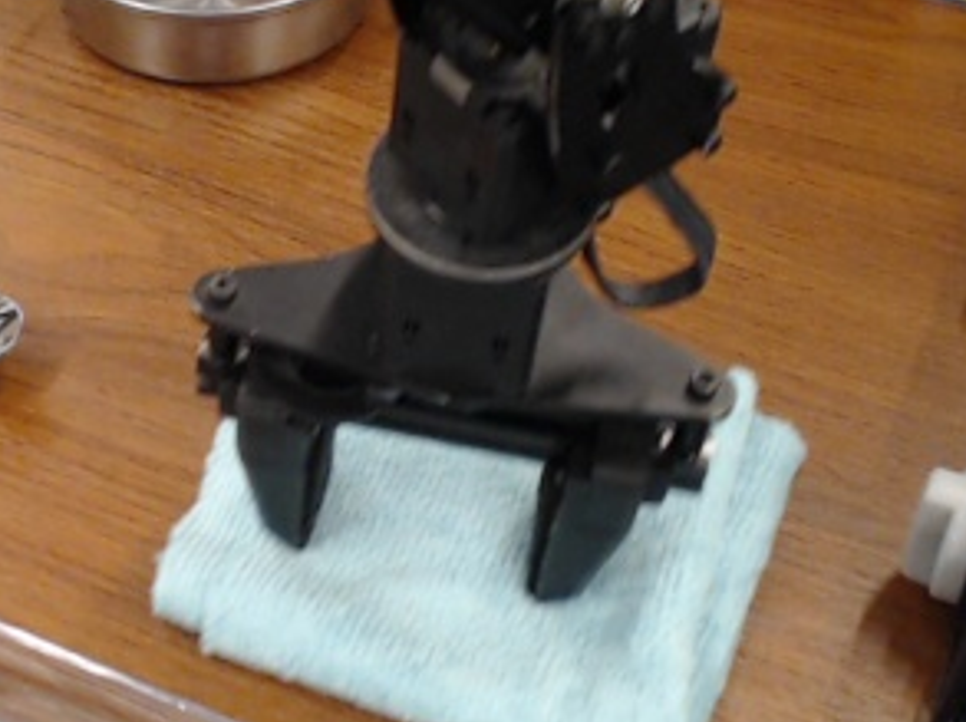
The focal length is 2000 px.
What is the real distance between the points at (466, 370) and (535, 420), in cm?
3.0
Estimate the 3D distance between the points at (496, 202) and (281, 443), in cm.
9.1
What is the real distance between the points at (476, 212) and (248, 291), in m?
0.070
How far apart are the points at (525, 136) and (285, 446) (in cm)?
10.7
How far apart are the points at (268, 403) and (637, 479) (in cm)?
7.1
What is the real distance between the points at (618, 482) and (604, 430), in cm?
1.0
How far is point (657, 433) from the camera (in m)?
0.384
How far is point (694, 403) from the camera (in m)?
0.366
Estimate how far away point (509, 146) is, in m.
0.305
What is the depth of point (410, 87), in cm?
31.9
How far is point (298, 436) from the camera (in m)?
0.384
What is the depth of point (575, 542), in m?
0.393
